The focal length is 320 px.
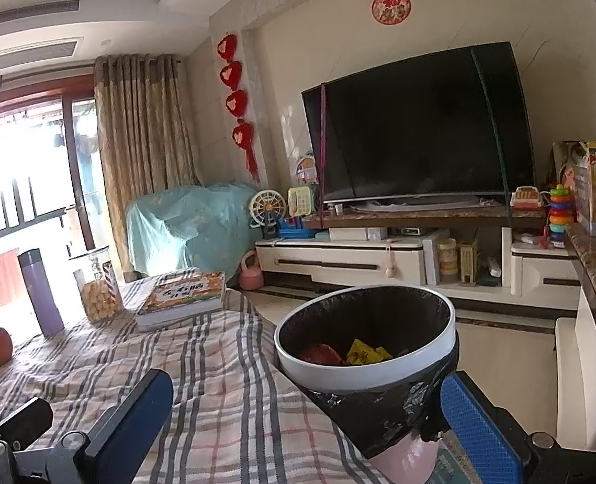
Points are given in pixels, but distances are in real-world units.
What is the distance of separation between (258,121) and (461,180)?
152.6cm

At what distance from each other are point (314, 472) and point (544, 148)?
1670 millimetres

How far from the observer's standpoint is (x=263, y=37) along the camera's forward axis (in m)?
2.146

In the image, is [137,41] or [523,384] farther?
[137,41]

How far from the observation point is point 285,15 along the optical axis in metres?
1.962

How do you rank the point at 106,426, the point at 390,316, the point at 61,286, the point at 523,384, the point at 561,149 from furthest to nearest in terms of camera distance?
the point at 61,286 → the point at 561,149 → the point at 523,384 → the point at 390,316 → the point at 106,426

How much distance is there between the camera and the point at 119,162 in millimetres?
2402

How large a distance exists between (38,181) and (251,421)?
4204 mm

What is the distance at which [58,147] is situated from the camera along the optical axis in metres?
2.807

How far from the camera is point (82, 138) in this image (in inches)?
97.84

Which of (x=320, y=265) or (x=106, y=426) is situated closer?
(x=106, y=426)

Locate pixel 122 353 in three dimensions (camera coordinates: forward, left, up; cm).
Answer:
(39.0, 25.2, -15.2)

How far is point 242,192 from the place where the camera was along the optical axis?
2292mm

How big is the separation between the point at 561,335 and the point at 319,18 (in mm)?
2207

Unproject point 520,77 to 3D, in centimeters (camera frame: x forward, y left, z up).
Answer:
(115.9, -108.3, 86.0)

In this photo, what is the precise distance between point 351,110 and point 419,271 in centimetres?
92.1

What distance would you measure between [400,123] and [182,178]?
2.162m

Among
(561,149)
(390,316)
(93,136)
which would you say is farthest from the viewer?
(93,136)

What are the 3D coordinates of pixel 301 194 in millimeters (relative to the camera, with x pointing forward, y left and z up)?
(2043, -23, 301)

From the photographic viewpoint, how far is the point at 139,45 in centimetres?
229.7

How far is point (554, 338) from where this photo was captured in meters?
0.889

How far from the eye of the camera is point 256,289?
2.156 meters

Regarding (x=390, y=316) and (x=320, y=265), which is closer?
(x=390, y=316)
